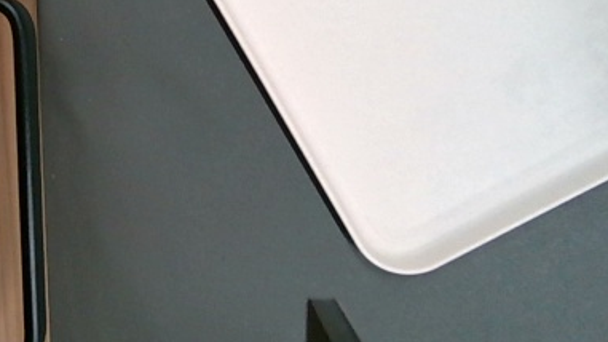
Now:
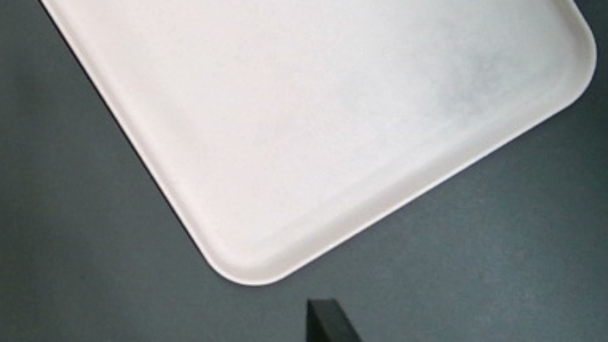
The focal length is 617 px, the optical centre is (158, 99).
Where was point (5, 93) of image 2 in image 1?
[153, 68]
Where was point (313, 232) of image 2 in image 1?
[468, 223]
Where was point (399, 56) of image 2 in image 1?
[572, 42]
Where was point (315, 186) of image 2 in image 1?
[473, 175]
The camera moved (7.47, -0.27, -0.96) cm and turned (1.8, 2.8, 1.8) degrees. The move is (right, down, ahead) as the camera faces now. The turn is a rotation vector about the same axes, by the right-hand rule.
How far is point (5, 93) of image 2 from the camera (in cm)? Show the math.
In image 1: (153, 68)
Lens distortion: small
Without the rotation = (153, 68) rotated by (-1.8, -2.8, -1.8) degrees = (122, 88)
Disparity in x = 122 - 5 = 117 px
Pixels from centre = 122 - 158 = -36 px
Depth = (focal length × move right - pixels from centre × move ahead) / disparity = (617 × 7.47 - (-36) × (-0.96)) / 117 = (4608.99 - 34.56) / 117 = 4574.43 / 117 = 39.1 cm
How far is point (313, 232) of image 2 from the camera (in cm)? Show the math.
In image 1: (468, 223)
Lens distortion: small
Without the rotation = (468, 223) rotated by (-1.8, -2.8, -1.8) degrees = (437, 231)
Disparity in x = 437 - 313 = 124 px
Pixels from centre = 437 - 158 = 279 px
Depth = (focal length × move right - pixels from centre × move ahead) / disparity = (617 × 7.47 - 279 × (-0.96)) / 124 = (4608.99 - (-267.84)) / 124 = 4876.83 / 124 = 39.3 cm
